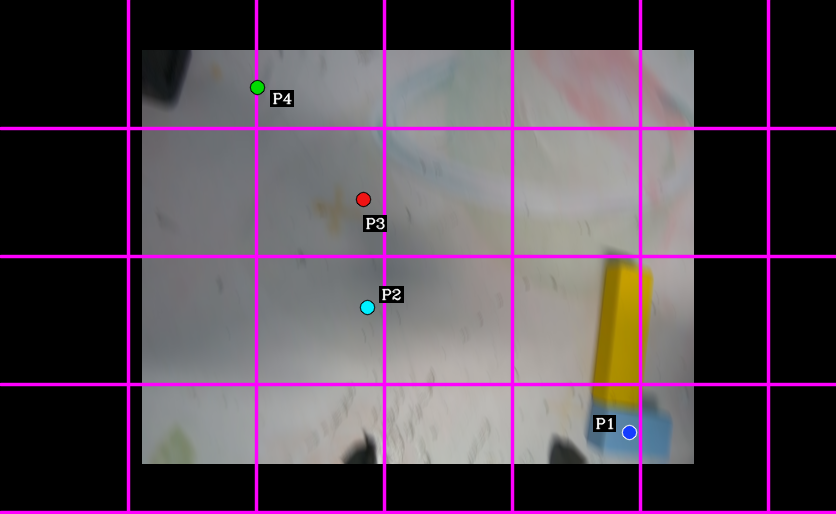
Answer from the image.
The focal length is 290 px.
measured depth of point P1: 0.165 m
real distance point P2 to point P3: 0.056 m
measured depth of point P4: 0.170 m
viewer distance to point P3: 0.172 m
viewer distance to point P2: 0.165 m
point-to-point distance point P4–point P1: 0.289 m
